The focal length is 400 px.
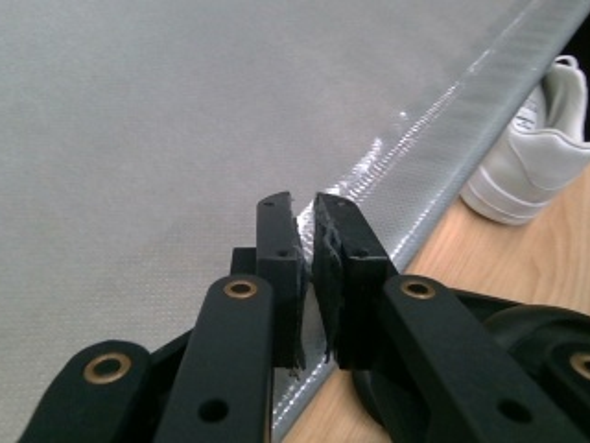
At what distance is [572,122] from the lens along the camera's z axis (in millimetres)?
380

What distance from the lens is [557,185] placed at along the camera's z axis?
0.359 m

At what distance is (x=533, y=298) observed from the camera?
0.377 m

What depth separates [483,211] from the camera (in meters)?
0.397

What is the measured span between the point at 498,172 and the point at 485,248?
2.84 inches

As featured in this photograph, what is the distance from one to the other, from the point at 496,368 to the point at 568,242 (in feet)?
1.446

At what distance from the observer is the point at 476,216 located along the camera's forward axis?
0.408 m

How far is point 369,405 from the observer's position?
285 millimetres

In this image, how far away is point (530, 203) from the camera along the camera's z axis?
37.6 cm

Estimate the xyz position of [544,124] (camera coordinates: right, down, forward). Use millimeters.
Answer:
(247, -96, 415)

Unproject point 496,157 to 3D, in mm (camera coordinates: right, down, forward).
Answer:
(176, -56, 365)

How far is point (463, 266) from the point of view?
0.373 metres

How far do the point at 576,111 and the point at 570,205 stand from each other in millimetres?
117

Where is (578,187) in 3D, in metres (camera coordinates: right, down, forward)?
(0.314, -0.038, 0.470)

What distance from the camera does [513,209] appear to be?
38.4 centimetres
